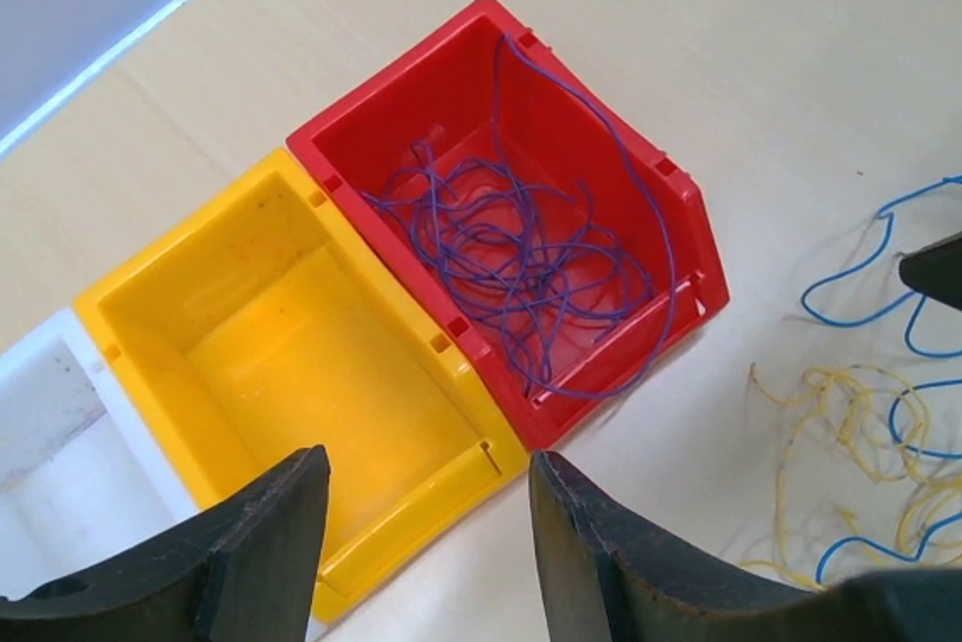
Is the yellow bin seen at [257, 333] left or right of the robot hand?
left

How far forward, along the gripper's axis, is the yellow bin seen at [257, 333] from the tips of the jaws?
approximately 170 mm

